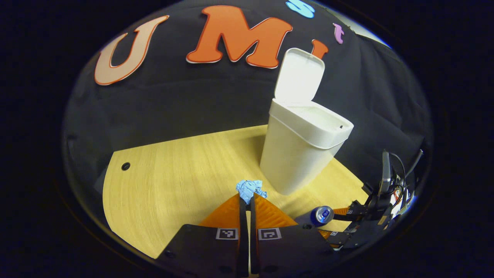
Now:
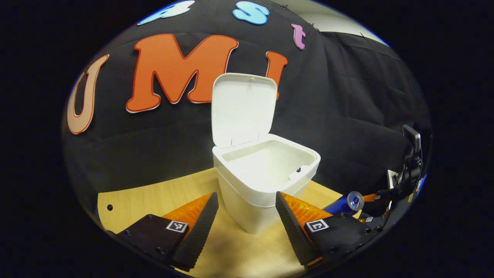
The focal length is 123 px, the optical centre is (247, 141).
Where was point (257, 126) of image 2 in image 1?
[304, 93]
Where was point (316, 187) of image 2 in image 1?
[337, 164]
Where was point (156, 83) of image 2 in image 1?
[221, 42]
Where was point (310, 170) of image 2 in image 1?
[347, 130]
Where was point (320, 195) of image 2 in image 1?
[337, 171]
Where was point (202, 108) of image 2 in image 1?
[254, 71]
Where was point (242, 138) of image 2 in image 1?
[292, 99]
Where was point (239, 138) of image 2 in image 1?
[290, 99]
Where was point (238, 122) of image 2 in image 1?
[293, 86]
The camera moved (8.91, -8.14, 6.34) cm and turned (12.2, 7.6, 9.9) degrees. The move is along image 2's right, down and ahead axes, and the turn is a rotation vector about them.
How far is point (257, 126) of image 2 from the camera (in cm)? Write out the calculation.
Match in image 1: (304, 93)
Lens distortion: too large to triangulate
Estimated depth ≈ 36.0 cm
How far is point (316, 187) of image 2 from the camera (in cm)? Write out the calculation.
Match in image 1: (337, 164)
Lens distortion: too large to triangulate
Estimated depth ≈ 51.9 cm
